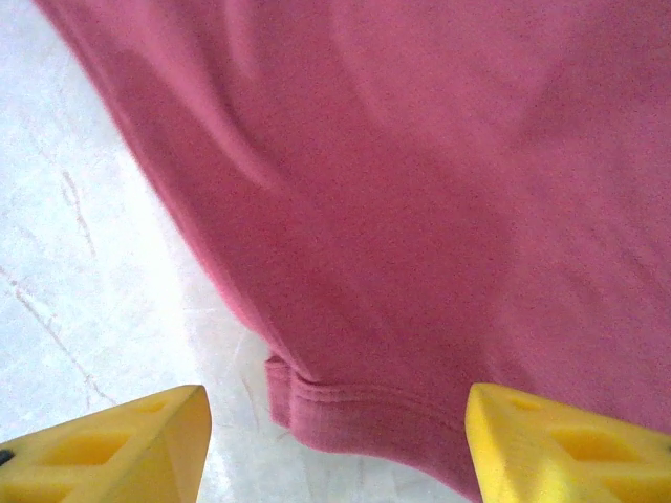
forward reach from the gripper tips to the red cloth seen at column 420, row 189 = 2.5 in.
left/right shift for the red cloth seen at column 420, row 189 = 1.1 in to the right.
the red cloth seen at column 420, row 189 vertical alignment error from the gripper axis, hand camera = 1.2 in up.
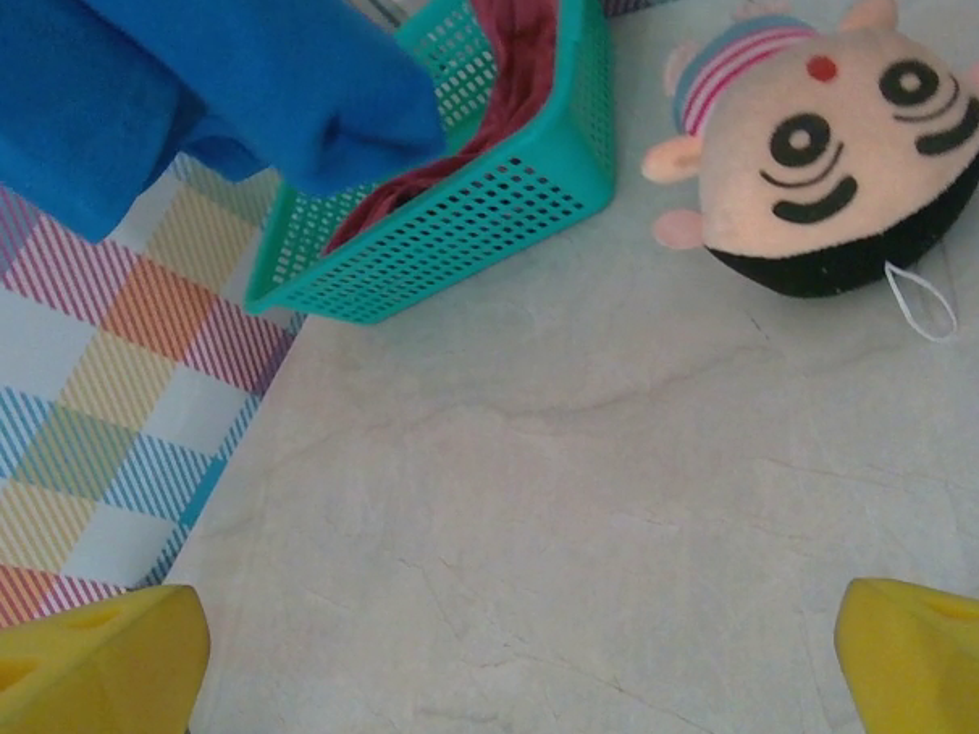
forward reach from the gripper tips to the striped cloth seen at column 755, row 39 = 11.3 in.
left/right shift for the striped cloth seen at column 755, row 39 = 4.7 in to the right.
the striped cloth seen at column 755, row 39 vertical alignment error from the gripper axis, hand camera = 3.3 in up.
